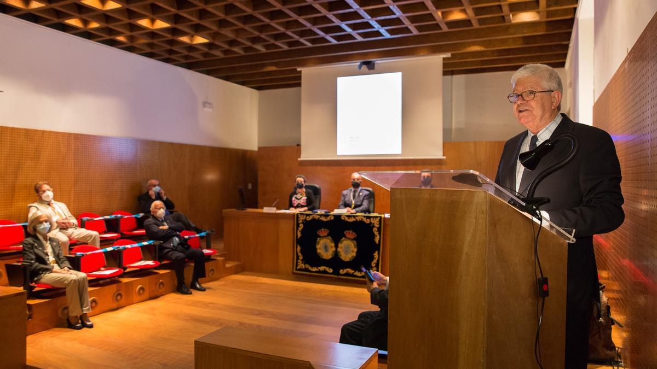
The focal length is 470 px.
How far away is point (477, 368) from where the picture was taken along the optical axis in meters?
1.24

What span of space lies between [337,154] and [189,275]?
423 centimetres

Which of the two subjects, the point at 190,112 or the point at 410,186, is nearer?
the point at 410,186

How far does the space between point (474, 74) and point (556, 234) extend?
9.17 metres

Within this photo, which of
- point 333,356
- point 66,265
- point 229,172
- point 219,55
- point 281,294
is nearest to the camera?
point 333,356

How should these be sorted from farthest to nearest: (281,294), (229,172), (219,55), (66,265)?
1. (229,172)
2. (219,55)
3. (281,294)
4. (66,265)

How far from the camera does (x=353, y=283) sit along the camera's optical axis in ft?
20.0

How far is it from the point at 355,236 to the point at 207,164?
16.1 ft

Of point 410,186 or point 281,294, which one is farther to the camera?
point 281,294

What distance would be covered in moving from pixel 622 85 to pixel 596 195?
1.80m

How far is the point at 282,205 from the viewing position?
412 inches

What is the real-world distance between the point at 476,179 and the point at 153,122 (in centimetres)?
815

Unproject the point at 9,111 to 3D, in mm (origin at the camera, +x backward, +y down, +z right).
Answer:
(-6211, -976, -4250)

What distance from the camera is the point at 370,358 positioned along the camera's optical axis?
2162mm

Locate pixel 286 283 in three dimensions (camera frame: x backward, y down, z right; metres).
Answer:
(-6.20, 1.32, -0.56)

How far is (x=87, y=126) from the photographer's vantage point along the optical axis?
24.0 ft

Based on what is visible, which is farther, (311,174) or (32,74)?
(311,174)

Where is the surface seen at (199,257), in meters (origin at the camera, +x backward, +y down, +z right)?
(-5.93, 0.92, -1.64)

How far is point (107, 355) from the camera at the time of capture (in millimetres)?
3670

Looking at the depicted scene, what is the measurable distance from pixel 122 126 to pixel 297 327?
17.3 ft

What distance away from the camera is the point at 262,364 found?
2.12 metres

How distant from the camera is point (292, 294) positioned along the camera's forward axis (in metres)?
5.64

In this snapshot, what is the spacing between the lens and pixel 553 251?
1.28m
